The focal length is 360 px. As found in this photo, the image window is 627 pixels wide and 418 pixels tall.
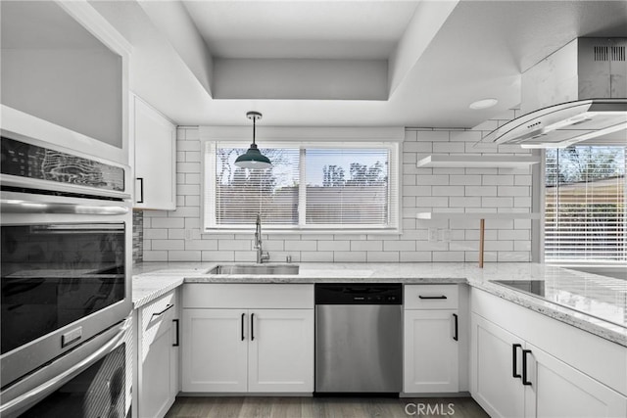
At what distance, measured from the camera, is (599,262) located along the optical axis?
3.04 m

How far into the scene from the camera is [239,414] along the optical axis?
7.52ft

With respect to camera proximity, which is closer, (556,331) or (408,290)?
(556,331)

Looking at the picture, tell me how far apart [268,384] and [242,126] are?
2011mm

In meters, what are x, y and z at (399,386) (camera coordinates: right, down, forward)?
(0.58, 1.19, 2.43)

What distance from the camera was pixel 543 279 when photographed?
2248 millimetres

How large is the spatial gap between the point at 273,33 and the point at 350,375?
2.21m

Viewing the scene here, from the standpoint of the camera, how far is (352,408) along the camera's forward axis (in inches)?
92.7

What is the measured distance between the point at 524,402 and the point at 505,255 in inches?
62.7

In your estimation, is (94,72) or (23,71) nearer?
(23,71)

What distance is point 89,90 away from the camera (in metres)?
1.28

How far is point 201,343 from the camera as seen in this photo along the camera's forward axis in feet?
7.91

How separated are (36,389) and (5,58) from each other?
2.87 feet

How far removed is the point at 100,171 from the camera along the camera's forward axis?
4.12 ft

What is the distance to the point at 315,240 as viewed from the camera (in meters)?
3.11

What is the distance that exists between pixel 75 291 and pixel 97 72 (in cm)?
77

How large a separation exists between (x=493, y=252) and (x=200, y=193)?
258 centimetres

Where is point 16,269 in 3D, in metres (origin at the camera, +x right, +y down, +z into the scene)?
(-0.74, 0.15, 0.90)

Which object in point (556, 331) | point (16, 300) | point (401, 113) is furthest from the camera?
point (401, 113)

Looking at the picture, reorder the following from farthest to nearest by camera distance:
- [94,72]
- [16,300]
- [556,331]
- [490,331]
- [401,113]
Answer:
[401,113]
[490,331]
[556,331]
[94,72]
[16,300]

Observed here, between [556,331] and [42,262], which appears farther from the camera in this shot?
[556,331]

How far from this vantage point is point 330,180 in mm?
3158

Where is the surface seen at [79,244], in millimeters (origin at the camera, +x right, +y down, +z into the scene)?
(-735, 111, 1136)
